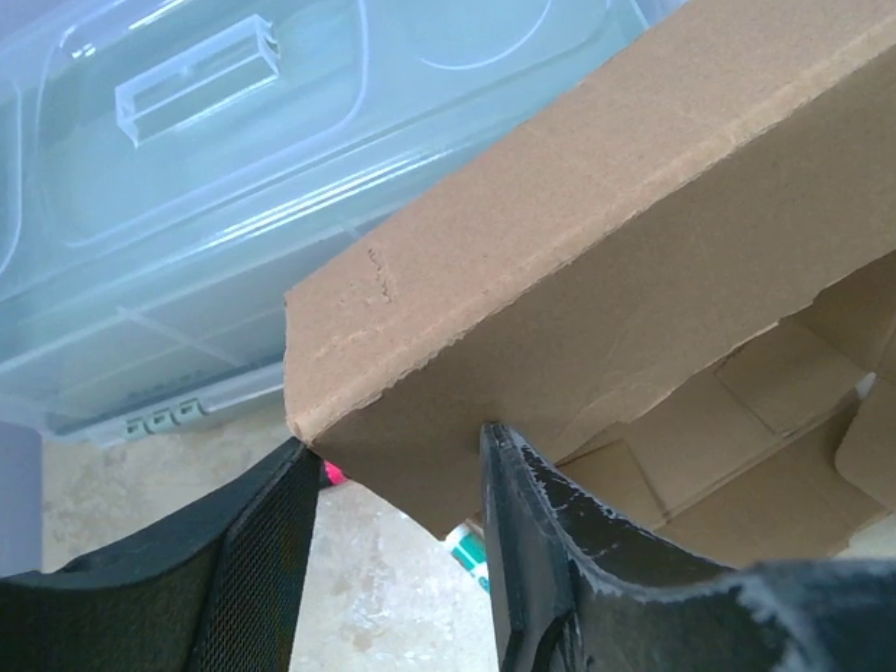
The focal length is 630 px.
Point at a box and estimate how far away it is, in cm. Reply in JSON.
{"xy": [740, 166], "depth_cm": 12.2}
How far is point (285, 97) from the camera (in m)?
0.265
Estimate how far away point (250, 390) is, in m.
0.352
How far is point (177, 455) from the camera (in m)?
0.494
